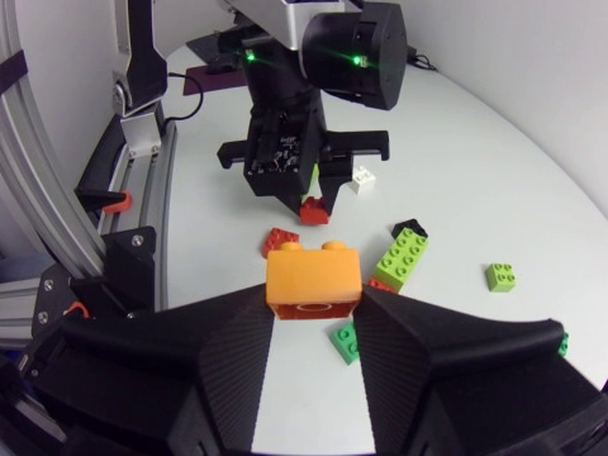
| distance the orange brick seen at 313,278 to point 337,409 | 18 centimetres |
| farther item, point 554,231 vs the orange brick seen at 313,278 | Point 554,231 |
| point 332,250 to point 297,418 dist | 19 centimetres |
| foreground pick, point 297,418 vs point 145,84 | Point 297,418 |
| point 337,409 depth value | 21 centimetres |
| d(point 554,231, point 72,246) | 63 centimetres |
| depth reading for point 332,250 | 10 centimetres |
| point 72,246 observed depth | 15 centimetres |
